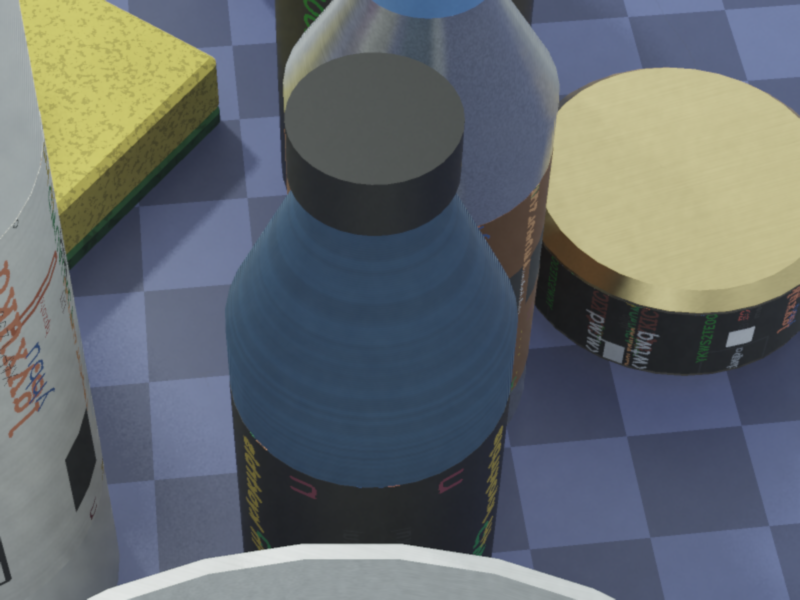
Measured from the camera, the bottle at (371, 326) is 33.7 cm away.
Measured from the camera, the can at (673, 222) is 49.6 cm away.
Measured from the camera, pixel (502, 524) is 48.1 cm away.
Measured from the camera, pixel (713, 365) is 50.2 cm away.
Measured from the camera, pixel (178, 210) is 54.1 cm away.
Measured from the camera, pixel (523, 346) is 47.9 cm away.
